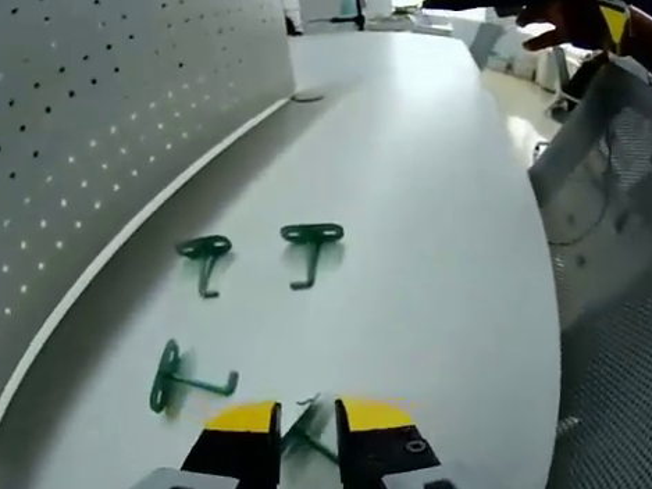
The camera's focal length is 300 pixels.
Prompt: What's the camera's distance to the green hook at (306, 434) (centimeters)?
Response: ~12.3 centimeters

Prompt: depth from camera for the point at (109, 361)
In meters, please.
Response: ~0.153 meters

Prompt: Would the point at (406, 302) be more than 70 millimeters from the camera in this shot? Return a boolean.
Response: true

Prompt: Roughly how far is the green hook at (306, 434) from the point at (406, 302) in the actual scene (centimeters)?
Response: ~9.8 centimeters

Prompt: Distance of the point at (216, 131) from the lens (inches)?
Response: ~13.2 inches

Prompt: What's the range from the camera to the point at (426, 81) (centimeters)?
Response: ~53.1 centimeters

